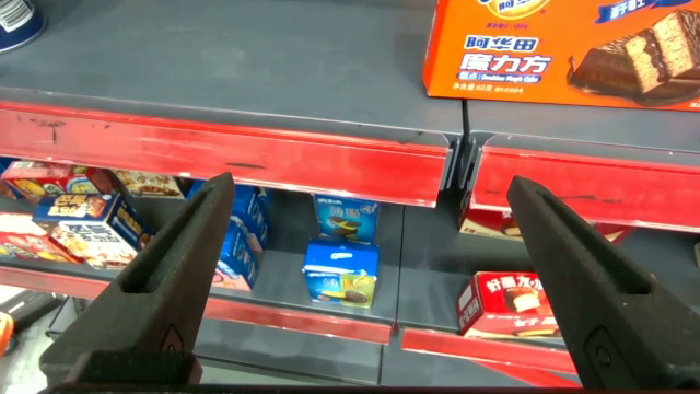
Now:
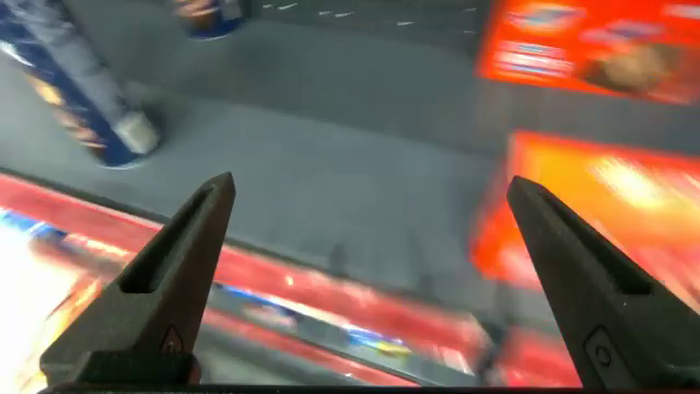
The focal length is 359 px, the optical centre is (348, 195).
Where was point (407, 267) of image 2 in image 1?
[344, 102]
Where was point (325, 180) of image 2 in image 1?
[242, 42]
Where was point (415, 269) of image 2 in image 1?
[353, 103]
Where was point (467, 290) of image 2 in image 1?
[413, 112]
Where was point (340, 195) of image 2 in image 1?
[261, 52]
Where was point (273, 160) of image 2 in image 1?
[180, 32]
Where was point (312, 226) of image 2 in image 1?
[231, 81]
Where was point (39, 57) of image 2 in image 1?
out of view
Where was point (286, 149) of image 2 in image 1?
[194, 22]
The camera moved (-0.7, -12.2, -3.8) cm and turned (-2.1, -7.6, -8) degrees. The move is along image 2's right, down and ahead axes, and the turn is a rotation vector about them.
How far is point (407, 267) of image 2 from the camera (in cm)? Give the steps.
Same point in image 1: (344, 102)
Lens distortion: small
Corrected for the turn = (344, 102) rotated by (2.1, 7.6, 8) degrees = (406, 91)
Parallax in y = 91 - 267 = -176 px
Pixels from centre = 91 - 195 = -104 px
Depth = (focal length * move down - pixels from centre * move ahead) / parallax = (359 * (-12.2) - (-104) * (-3.8)) / (-176) = (-4379.8 - 395.2) / (-176) = -4775 / (-176) = 27.1 cm
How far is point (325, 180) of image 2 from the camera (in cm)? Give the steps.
Same point in image 1: (242, 42)
Lens distortion: small
Corrected for the turn = (242, 42) rotated by (2.1, 7.6, 8) degrees = (313, 20)
Parallax in y = 20 - 180 = -160 px
Pixels from centre = 20 - 195 = -175 px
Depth = (focal length * move down - pixels from centre * move ahead) / parallax = (359 * (-12.2) - (-175) * (-3.8)) / (-160) = (-4379.8 - 665) / (-160) = -5044.8 / (-160) = 31.5 cm
